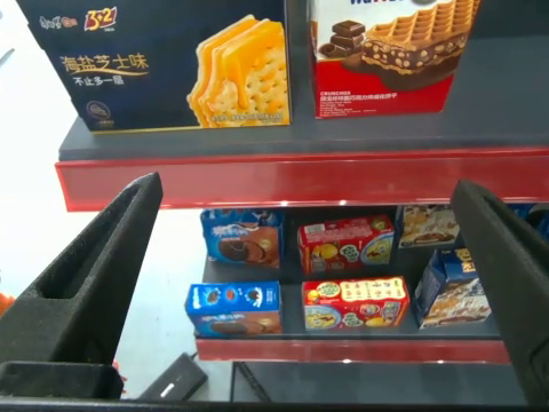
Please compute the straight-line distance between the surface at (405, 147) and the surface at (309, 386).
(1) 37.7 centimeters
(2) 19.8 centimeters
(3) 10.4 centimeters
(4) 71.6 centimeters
4

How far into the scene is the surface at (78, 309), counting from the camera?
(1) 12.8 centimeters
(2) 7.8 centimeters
2

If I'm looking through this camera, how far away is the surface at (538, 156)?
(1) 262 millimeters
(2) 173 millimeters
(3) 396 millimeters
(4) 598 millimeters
1

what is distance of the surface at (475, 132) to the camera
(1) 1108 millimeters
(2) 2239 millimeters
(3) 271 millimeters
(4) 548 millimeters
3

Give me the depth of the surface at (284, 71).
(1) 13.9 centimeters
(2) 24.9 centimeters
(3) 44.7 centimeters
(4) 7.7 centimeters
2

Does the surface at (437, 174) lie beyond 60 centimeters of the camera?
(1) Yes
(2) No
2

